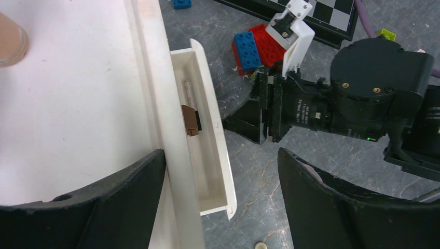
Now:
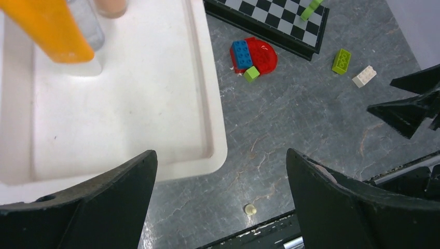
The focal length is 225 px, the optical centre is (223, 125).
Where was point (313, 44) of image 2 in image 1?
[344, 28]
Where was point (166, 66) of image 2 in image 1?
[104, 143]
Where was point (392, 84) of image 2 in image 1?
out of view
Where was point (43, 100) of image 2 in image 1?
out of view
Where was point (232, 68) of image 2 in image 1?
[235, 68]
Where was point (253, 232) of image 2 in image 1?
out of view
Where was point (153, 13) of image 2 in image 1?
[77, 46]
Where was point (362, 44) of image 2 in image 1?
[412, 18]
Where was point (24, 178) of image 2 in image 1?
out of view
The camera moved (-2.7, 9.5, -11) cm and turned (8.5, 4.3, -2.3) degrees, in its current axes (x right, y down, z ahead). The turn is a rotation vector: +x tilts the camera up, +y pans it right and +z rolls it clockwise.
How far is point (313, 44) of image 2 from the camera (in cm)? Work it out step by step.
Same point in image 1: (344, 28)
Lens distortion: small
With the camera's turn undone = (344, 28) rotated by (-8.5, -4.3, 2.3) degrees = (321, 72)
Shift in y = 72 - 44 = 28 px
Pixels from centre = 72 - 125 = -53 px
Depth = (focal length · move down - pixels from centre · move ahead) / shift = (225 · 9.5 - (-53) · (-11)) / 28 = (2137.5 - 583) / 28 = 1554.5 / 28 = 55.5 cm
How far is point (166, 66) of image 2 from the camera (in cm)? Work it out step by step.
Same point in image 1: (104, 143)
Lens distortion: small
With the camera's turn undone = (104, 143) rotated by (-8.5, -4.3, 2.3) degrees = (77, 173)
Shift in y = 173 - 66 = 107 px
Pixels from centre = 173 - 125 = 48 px
Depth = (focal length · move down - pixels from centre · move ahead) / shift = (225 · 9.5 - 48 · (-11)) / 107 = (2137.5 - (-528)) / 107 = 2665.5 / 107 = 24.9 cm
